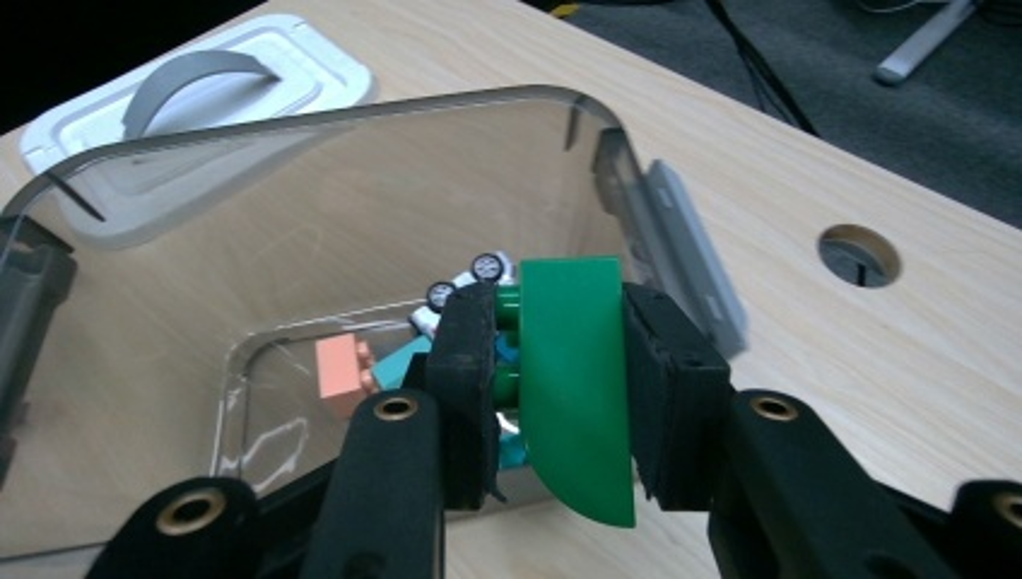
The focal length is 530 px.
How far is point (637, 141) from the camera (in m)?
0.388
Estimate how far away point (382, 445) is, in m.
0.063
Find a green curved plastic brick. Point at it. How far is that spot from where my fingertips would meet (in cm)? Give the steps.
Where the fingertips would meet: at (551, 319), depth ≈ 11.2 cm
Green curved plastic brick: at (572, 394), depth ≈ 9.2 cm
Ahead = object depth − fingertip depth = 9.2 − 11.2 = -2.0 cm
Right of the fingertips ≈ 0.2 cm
Down from the fingertips ≈ 1.2 cm
Straight-line distance = √(ahead² + right² + down²) = √((-2.0)² + 0.2² + 1.2²) = 2.3 cm
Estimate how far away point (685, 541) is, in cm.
24.5
